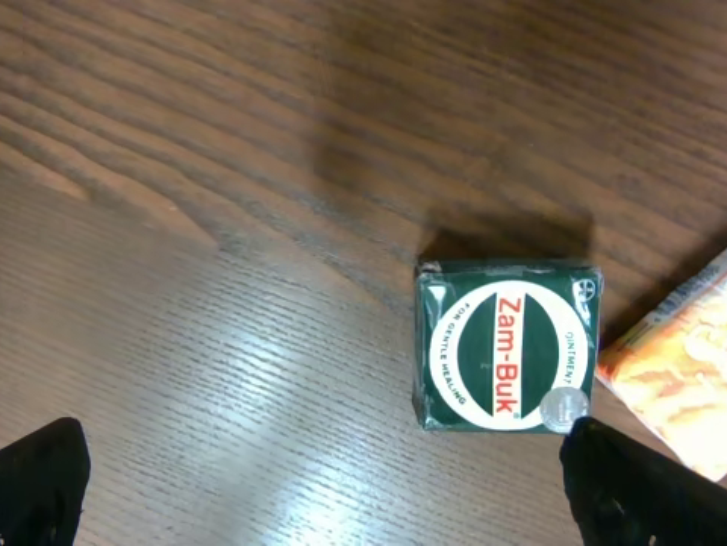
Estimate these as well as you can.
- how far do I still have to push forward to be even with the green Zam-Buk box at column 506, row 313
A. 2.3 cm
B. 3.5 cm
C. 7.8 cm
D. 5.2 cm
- C.
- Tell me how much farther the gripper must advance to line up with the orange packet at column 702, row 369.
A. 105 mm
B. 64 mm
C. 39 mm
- B.
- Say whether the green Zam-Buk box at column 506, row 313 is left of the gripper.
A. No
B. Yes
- A.
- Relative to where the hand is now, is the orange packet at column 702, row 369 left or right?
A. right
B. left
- A.
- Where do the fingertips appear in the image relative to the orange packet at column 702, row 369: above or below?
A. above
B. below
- B.
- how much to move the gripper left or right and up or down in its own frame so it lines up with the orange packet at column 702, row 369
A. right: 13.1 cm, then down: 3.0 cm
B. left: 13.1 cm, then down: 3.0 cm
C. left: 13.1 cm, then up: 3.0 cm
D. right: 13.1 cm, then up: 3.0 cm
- A.
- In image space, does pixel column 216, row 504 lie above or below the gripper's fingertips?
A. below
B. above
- A.
